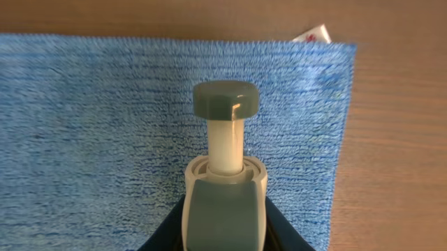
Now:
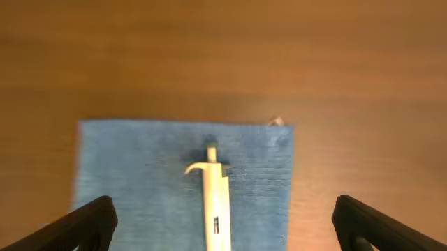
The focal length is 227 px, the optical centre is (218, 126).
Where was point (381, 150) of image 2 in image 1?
out of view
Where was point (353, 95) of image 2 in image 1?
out of view
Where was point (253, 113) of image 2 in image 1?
[267, 20]
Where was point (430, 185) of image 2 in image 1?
out of view
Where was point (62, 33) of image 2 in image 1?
out of view
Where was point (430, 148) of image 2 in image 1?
out of view
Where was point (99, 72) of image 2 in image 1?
out of view
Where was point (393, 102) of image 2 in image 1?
out of view
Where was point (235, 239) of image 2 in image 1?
out of view
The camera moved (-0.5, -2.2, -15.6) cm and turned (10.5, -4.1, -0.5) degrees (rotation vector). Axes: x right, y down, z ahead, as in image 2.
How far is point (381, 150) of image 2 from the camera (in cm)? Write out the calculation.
In image 1: out of view, so can't triangulate
Estimated depth ~ 29.2 cm
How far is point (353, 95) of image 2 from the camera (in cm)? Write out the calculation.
In image 1: out of view, so can't triangulate
Estimated depth ~ 29.6 cm
